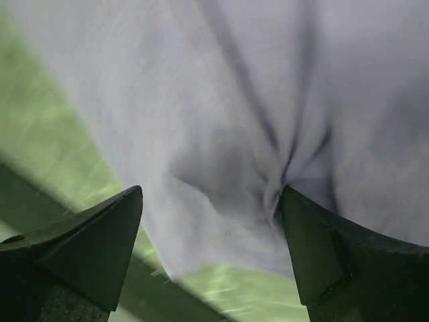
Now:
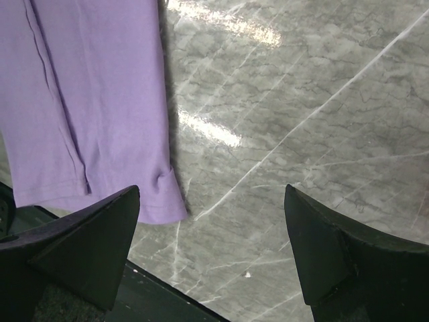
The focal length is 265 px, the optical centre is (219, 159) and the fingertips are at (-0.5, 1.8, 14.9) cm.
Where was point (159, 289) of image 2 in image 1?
[181, 298]
